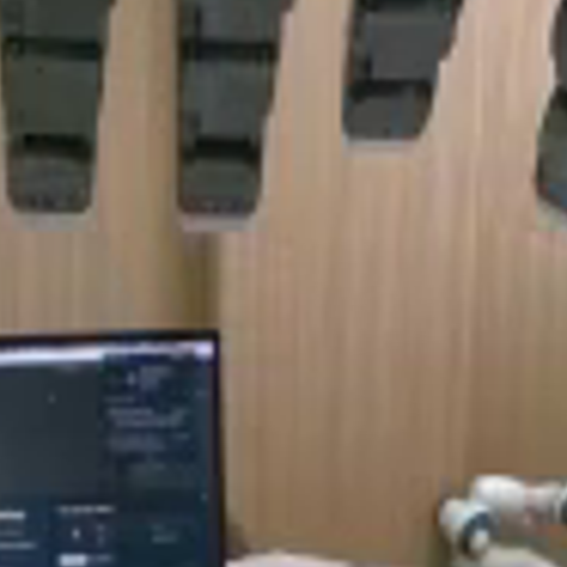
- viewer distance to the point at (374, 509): 271.1 centimetres
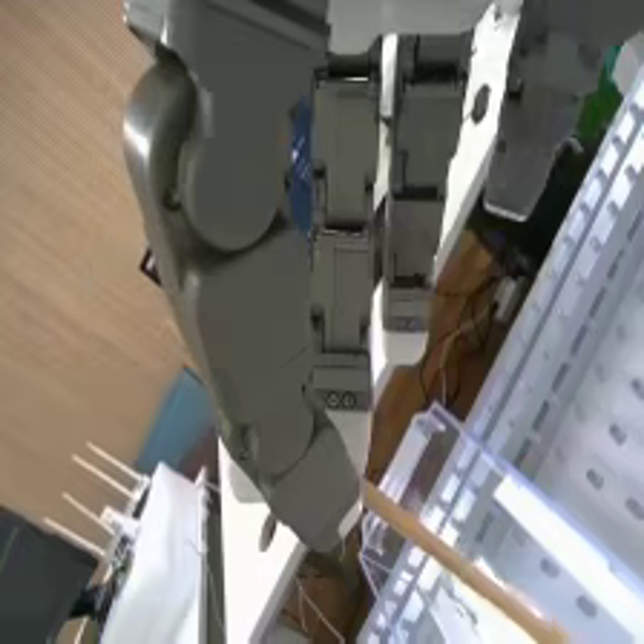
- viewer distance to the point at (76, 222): 228.9 centimetres
